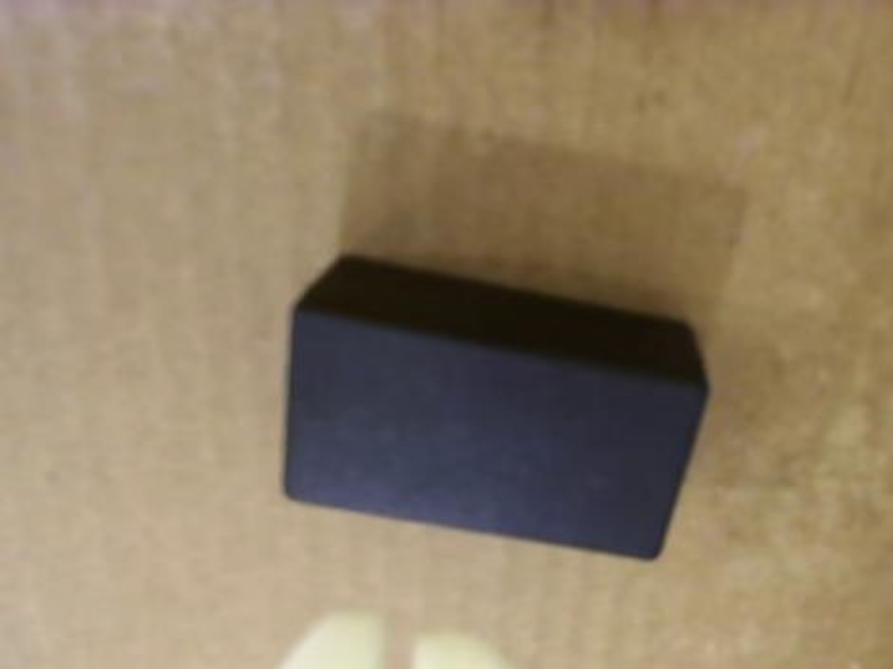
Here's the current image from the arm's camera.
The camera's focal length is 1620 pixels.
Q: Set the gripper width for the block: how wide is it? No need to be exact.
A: 22 mm
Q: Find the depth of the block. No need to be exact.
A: 134 mm
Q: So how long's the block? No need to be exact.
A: 34 mm
